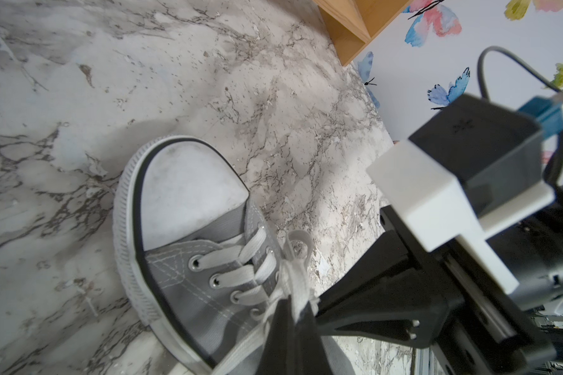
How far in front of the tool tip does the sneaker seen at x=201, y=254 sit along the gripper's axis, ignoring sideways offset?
2.7 centimeters

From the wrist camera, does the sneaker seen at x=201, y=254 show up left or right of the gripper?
left

